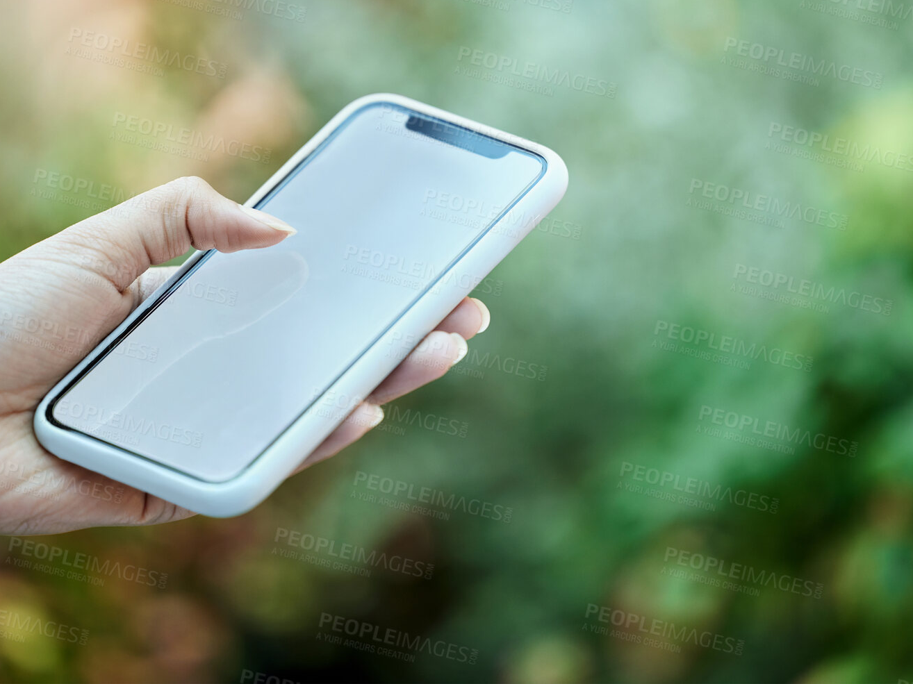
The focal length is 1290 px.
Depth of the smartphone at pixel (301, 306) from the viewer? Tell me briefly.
About 36.2 centimetres from the camera.
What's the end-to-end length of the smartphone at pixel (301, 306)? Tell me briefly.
It measures roughly 15.1 centimetres.
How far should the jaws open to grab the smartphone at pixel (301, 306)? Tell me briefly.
Looks like 6.3 centimetres.
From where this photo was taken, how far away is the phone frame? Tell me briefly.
Somewhere near 34.3 centimetres.
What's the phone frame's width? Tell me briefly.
Just about 6.2 centimetres.
